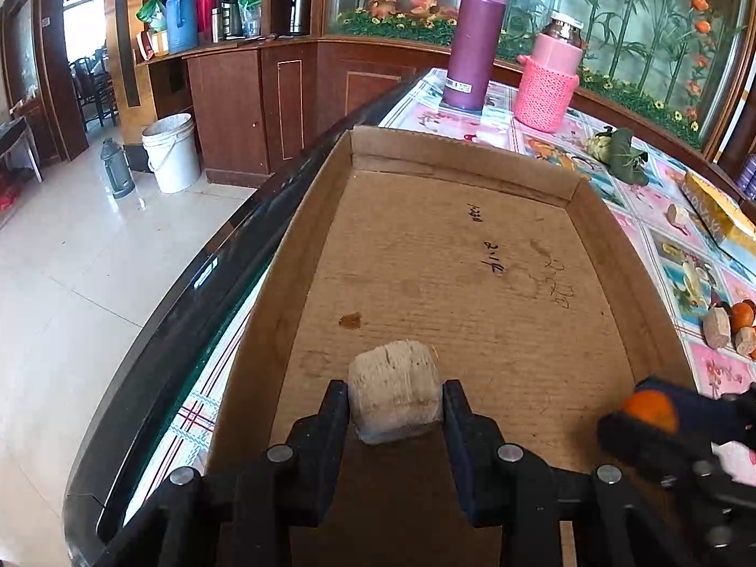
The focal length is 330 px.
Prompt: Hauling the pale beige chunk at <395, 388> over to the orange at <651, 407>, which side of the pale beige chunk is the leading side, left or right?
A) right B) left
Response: A

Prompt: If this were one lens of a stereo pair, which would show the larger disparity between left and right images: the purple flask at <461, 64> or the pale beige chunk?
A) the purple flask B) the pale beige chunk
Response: B

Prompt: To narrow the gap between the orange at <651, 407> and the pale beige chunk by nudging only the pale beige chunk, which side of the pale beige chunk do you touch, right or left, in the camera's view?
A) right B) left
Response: B

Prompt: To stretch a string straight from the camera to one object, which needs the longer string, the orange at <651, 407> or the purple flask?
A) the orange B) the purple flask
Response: B

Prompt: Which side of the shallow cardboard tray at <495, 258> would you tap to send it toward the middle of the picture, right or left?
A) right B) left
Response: A

